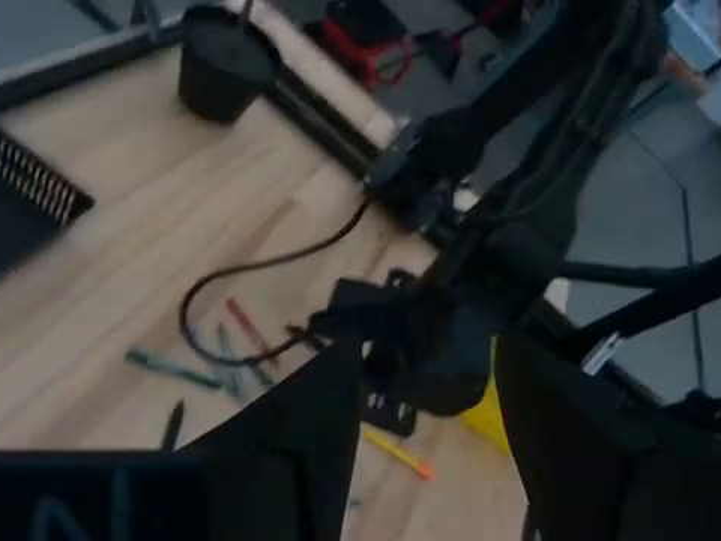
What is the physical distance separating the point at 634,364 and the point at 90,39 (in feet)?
9.30

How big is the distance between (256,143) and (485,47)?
3190mm

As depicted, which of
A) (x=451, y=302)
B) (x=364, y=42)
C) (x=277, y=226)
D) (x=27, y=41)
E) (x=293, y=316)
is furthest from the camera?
(x=364, y=42)

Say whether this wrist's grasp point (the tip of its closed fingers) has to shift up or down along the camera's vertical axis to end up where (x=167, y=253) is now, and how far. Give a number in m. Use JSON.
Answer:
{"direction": "up", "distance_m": 0.038}

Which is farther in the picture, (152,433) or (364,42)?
(364,42)

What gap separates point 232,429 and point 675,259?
4.20 m

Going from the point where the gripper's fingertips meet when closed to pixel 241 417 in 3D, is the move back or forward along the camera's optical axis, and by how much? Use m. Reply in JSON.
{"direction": "back", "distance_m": 0.040}

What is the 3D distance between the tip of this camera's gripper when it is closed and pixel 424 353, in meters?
0.24

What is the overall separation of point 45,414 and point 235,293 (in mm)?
197

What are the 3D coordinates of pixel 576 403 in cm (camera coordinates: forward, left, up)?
(6.9, -3.1, -1.9)

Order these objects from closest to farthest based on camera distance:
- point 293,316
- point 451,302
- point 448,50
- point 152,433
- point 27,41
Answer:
point 451,302 < point 152,433 < point 293,316 < point 27,41 < point 448,50

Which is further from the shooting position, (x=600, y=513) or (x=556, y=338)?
(x=556, y=338)

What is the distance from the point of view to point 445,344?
1.132ft

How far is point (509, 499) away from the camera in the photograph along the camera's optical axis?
0.59 meters

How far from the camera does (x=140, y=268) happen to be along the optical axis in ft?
1.59

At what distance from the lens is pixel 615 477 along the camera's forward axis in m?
0.06

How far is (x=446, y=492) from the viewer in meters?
0.55

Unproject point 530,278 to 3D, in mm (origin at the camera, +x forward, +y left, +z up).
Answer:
(359, -128, -6)

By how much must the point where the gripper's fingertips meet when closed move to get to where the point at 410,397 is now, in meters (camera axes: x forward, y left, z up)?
(0.259, -0.022, -0.077)

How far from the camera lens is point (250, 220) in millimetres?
586

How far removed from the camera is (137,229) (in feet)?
1.66

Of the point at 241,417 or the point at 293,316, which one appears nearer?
the point at 241,417

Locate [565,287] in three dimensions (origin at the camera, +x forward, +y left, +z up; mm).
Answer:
(888, -385, -32)

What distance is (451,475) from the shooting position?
21.97 inches

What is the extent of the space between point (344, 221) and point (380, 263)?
0.248 feet

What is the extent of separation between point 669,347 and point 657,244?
3.134 feet

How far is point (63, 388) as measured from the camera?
404mm
